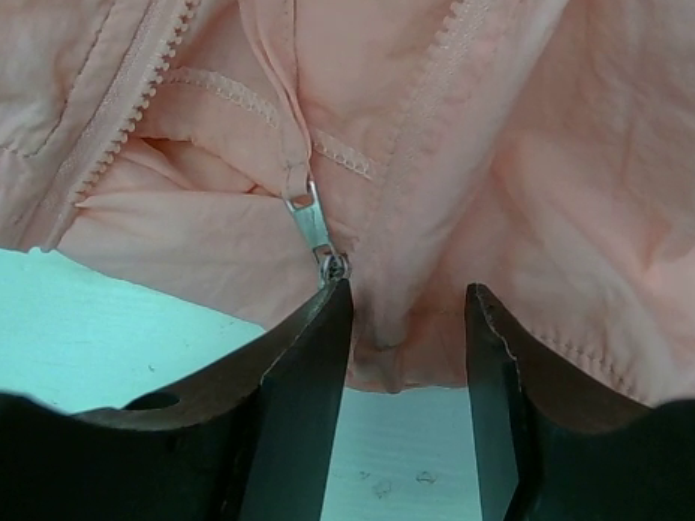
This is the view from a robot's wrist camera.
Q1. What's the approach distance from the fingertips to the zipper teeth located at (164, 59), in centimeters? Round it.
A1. About 4 centimeters.

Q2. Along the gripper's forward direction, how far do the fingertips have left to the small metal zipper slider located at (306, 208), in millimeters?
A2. Roughly 22 millimeters.

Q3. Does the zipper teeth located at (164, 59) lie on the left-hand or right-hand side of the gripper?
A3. Looks like left.

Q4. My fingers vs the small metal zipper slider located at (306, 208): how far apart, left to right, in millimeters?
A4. Just about 27 millimeters to the left.

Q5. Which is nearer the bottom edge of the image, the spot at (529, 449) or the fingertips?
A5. The spot at (529, 449) is closer to the bottom edge than the fingertips.

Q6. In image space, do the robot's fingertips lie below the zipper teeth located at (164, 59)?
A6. Yes.

